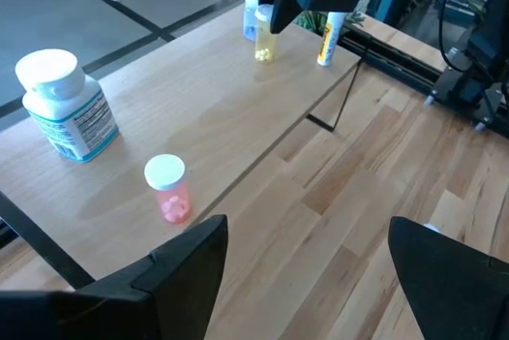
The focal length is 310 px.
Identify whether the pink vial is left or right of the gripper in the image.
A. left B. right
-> A
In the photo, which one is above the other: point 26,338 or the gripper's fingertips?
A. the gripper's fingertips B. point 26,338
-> A
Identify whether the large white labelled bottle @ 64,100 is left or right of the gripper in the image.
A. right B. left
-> B
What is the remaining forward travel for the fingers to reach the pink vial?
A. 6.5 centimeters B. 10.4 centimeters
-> B
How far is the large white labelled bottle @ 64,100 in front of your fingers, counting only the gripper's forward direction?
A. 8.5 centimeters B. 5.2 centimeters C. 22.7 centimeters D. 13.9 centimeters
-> D
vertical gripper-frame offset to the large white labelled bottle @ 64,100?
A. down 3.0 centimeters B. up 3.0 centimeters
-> B
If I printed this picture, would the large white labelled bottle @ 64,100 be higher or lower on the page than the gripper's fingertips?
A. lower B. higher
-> B
